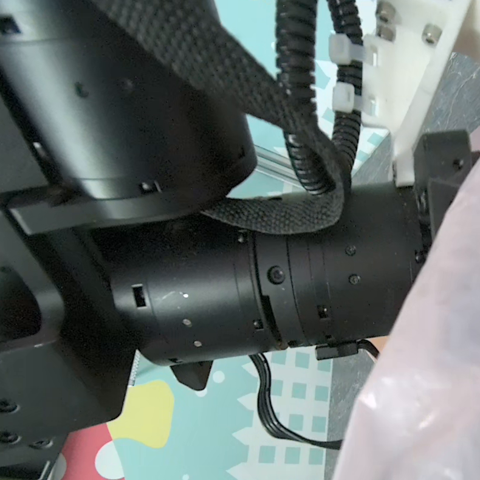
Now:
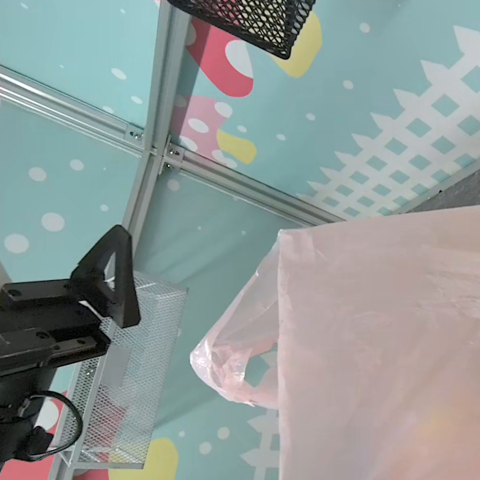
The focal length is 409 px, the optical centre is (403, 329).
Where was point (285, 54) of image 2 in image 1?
out of view
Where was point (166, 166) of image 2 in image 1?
hidden
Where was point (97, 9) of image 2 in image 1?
out of view
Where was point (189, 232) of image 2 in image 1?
hidden
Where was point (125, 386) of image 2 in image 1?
hidden
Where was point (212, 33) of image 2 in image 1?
out of view
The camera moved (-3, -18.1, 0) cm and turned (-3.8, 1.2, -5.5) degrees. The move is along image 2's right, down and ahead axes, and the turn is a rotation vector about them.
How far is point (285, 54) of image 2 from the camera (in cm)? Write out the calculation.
Match in image 1: out of view, so can't triangulate
Estimated depth ≈ 31.4 cm
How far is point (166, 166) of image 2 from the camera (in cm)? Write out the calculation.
Match in image 1: hidden, so can't triangulate
Estimated depth ≈ 74.6 cm
